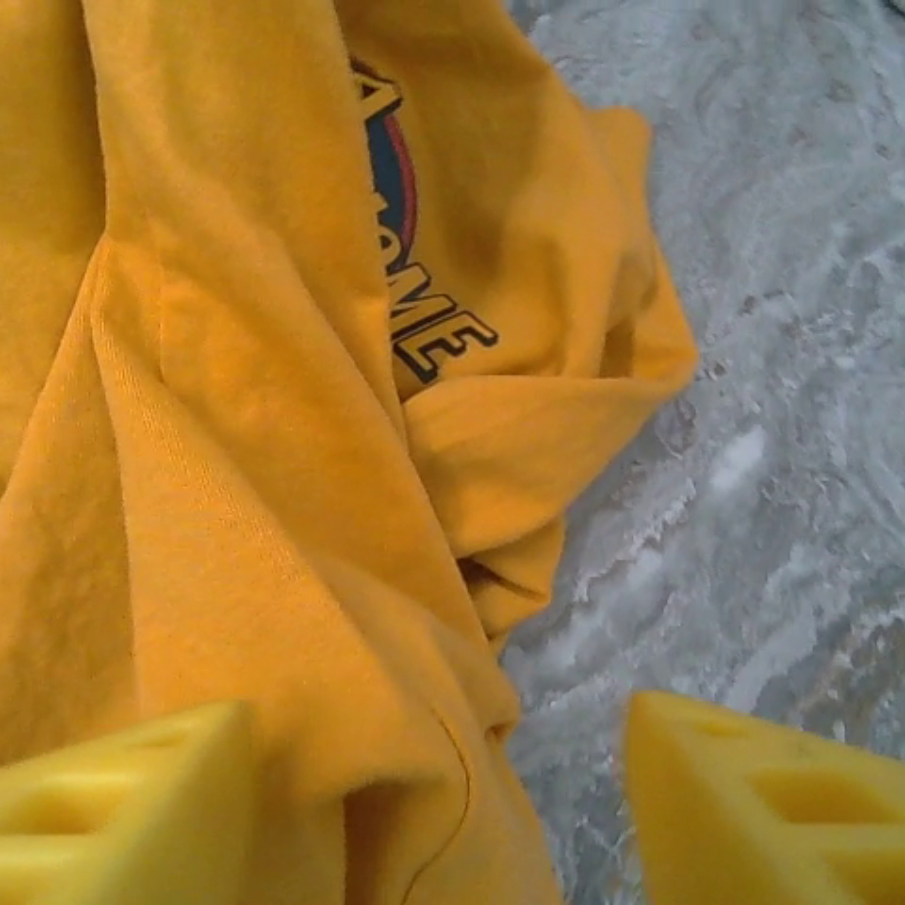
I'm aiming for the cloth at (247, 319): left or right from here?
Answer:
I'm going with left.
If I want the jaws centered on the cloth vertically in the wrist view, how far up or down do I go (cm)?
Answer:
3.4 centimeters up relative to the gripper axis.
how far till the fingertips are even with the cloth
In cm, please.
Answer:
Roughly 7.3 centimeters ahead of the tips.
